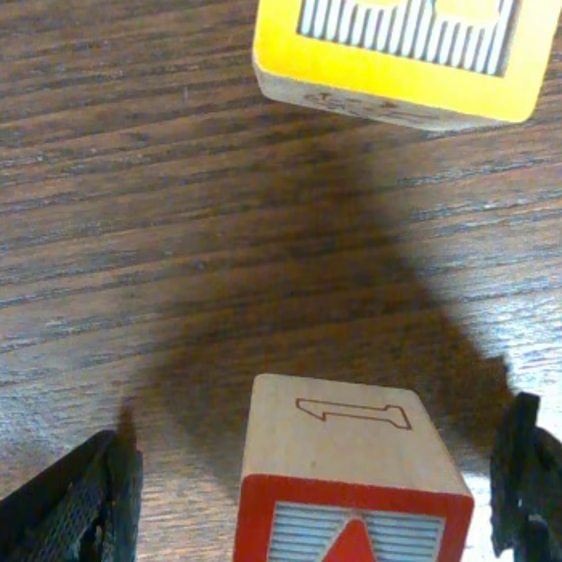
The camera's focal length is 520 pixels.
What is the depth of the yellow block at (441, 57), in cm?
5.3
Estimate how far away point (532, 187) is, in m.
0.086
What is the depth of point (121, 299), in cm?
8.9
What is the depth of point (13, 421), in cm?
9.5
